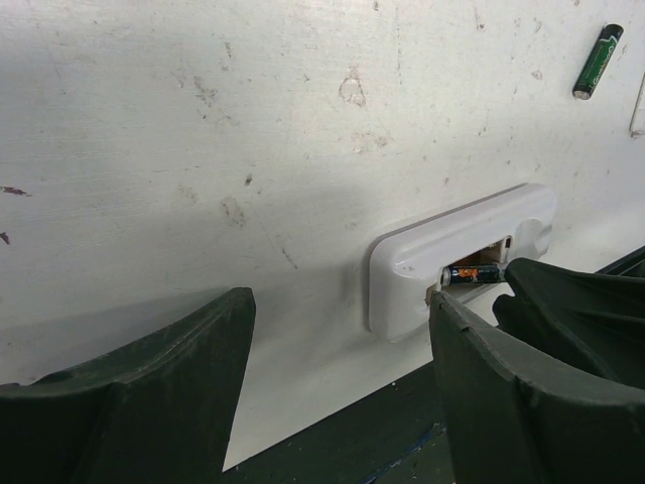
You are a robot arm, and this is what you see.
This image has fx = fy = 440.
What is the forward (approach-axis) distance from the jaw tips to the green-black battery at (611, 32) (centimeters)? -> 17.0
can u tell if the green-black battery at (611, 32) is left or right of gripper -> right
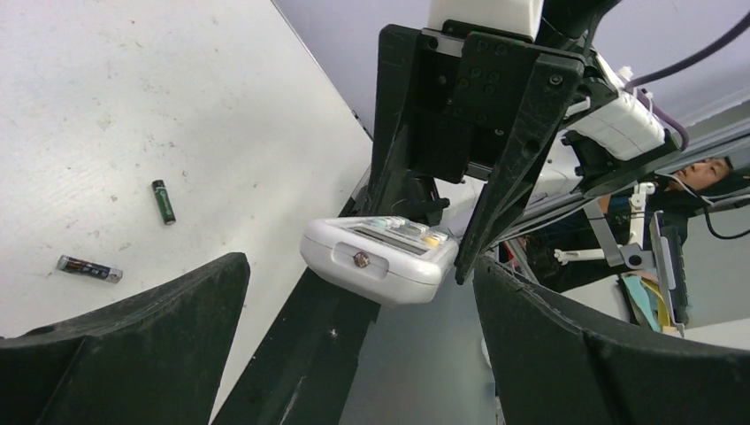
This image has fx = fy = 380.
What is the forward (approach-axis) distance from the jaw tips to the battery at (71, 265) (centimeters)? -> 6.6
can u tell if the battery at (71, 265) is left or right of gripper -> left
